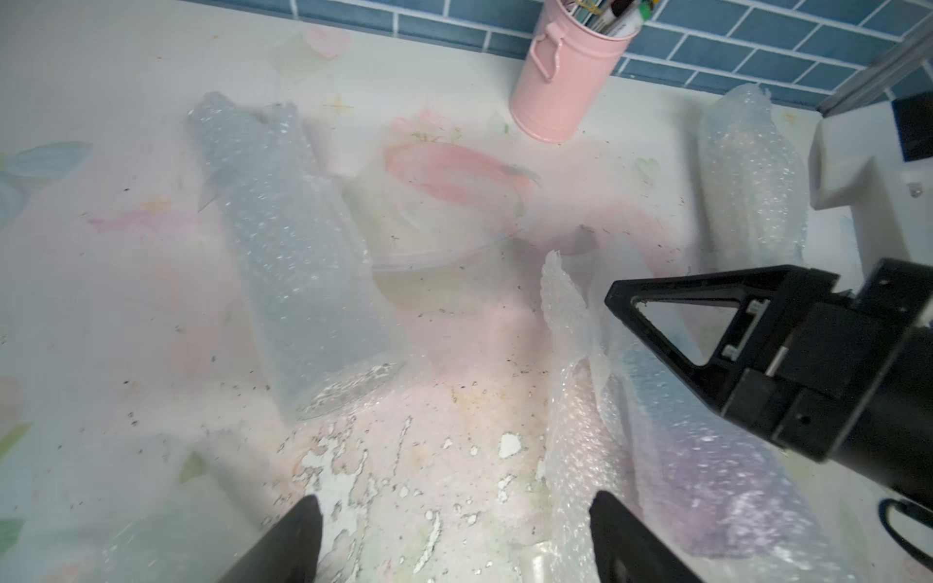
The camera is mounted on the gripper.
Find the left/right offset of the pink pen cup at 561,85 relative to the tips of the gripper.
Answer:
Looks like 11.0 cm to the right.
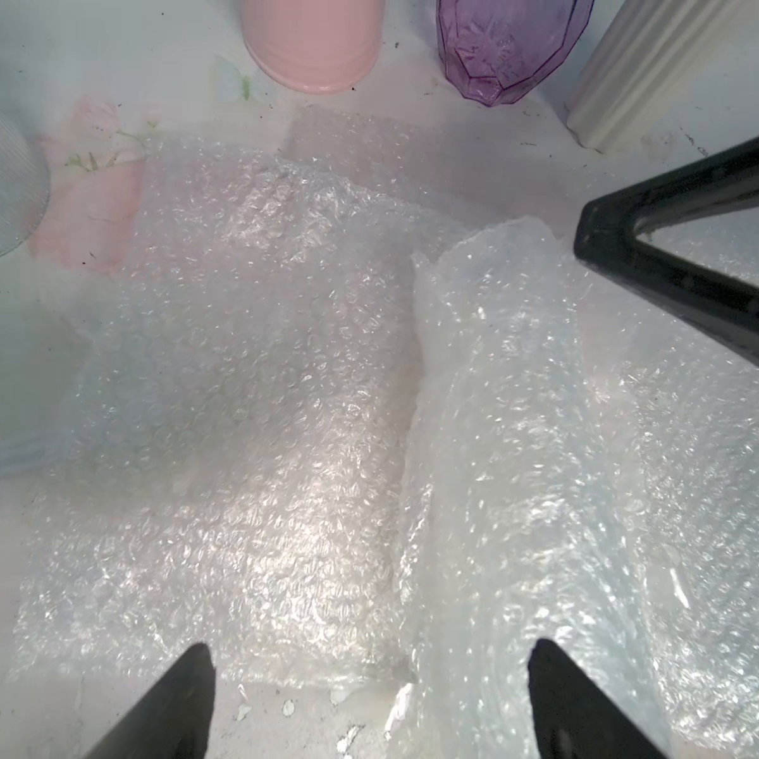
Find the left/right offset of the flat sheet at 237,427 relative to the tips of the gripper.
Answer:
Looks like 7.6 cm to the left.
